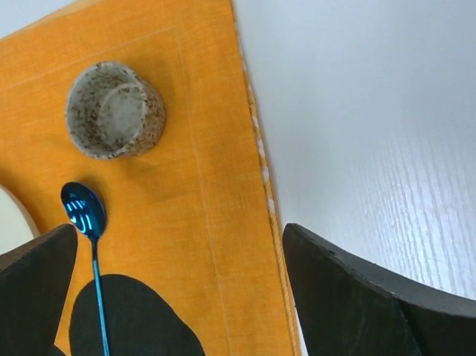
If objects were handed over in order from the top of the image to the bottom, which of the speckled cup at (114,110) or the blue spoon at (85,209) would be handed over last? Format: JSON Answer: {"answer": "the blue spoon"}
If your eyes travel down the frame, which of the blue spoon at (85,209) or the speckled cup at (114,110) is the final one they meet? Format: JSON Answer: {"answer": "the blue spoon"}
